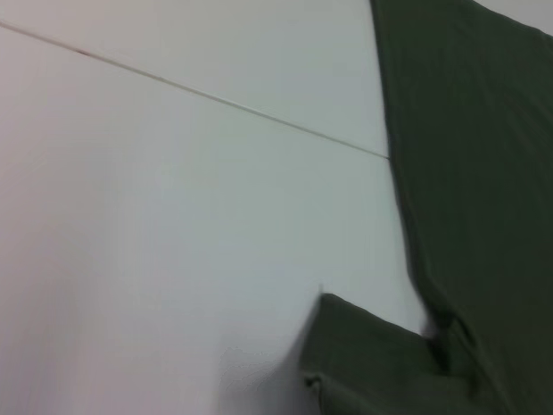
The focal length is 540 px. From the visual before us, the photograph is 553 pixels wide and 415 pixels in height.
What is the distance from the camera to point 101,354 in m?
0.247

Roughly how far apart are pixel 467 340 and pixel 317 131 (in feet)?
0.564

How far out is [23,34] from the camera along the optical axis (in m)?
0.332

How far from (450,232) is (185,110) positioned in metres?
0.203

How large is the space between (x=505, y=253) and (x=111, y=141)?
0.939 ft

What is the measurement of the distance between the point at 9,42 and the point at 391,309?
0.278m

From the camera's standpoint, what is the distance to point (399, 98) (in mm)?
457

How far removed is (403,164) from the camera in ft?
1.349

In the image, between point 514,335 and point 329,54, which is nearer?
point 514,335

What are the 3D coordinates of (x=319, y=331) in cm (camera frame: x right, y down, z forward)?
(2.4, 6.8, 29.9)

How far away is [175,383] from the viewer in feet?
0.830

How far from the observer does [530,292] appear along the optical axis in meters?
0.390

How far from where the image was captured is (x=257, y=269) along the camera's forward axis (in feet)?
1.005

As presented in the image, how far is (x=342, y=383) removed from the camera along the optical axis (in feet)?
0.940

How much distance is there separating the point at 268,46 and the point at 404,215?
0.552 feet

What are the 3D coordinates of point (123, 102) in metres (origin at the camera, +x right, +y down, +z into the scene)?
(-0.094, -0.065, 0.334)

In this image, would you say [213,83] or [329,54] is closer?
[213,83]

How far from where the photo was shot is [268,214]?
331 mm

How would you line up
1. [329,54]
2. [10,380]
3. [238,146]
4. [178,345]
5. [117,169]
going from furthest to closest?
[329,54], [238,146], [117,169], [178,345], [10,380]

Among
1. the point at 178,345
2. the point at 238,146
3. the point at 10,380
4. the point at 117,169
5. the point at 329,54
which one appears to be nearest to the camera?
the point at 10,380

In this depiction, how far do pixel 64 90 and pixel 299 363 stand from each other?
0.206 metres

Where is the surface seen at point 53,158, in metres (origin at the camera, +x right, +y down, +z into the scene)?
(-0.120, -0.026, 0.292)

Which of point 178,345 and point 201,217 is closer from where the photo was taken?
point 178,345
